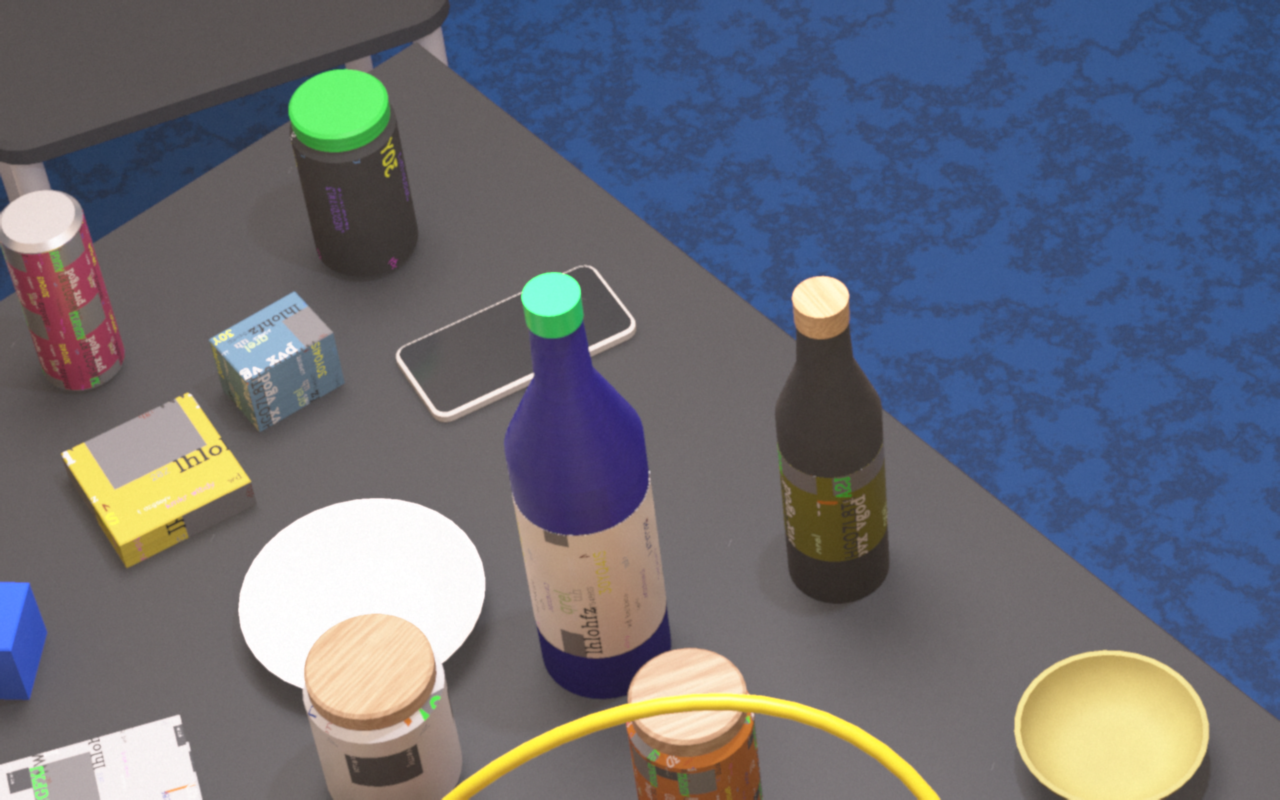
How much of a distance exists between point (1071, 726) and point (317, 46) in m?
1.334

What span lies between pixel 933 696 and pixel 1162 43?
1.793 metres

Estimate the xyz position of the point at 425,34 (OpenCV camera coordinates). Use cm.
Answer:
(-19.4, -33.1, 301.4)

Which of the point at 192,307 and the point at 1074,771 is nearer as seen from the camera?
the point at 1074,771

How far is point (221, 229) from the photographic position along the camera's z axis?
86.25 inches

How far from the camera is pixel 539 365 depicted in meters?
1.736

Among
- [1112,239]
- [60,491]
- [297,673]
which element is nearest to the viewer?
[297,673]

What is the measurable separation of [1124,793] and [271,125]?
1.948m

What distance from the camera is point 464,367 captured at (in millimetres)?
2080

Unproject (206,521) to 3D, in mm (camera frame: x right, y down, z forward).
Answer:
(-263, 74, 2017)

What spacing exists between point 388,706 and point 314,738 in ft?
0.226

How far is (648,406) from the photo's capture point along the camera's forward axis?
205.6 centimetres

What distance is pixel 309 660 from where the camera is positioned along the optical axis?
1.818 meters

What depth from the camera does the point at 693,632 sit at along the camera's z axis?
76.30 inches

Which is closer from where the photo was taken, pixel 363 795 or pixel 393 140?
pixel 363 795

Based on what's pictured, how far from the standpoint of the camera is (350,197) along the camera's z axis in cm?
208.8

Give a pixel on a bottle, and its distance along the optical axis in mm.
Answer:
[831, 455], 1842 mm

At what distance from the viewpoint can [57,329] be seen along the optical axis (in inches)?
81.02

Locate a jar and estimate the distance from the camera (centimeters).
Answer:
[694,738], 174.0 centimeters
